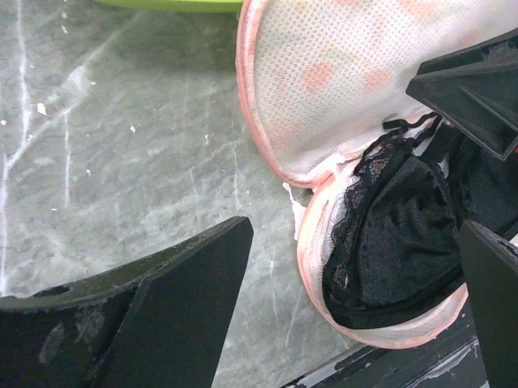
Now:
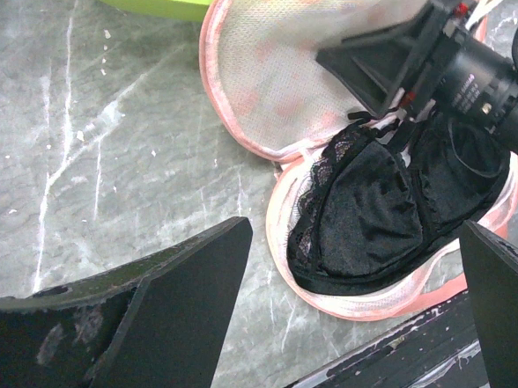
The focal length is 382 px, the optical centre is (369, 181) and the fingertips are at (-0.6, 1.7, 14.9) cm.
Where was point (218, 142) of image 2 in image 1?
[209, 114]
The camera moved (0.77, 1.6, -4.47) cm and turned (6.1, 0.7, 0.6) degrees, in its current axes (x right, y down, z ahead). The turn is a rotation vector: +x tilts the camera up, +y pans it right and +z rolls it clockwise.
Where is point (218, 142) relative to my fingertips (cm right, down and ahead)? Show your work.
In image 1: (209, 114)
Lens distortion: small
Without the rotation = (209, 114) rotated by (-6.1, -0.7, -0.6) degrees = (205, 157)
Shift in y = 157 - 142 = 15 px
Pixels from centre = 157 - 181 = -24 px
Depth = (focal length * move down - pixels from centre * move ahead) / shift = (382 * 1.6 - (-24) * (-4.47)) / 15 = (611.2 - 107.28) / 15 = 503.92 / 15 = 33.6 cm
Right of the camera = (x - centre x) * depth / focal length = (218 - 369) * 33.6 / 382 = -13.3 cm
Down from the camera = (y - centre y) * depth / focal length = (142 - 181) * 33.6 / 382 = -3.4 cm
Offset = (right, down, depth) - fingertips = (-13.3, -3.4, 33.6) - (-0.6, 1.7, 14.9) = (-12.7, -5.1, 18.7) cm
Between the fingers? no
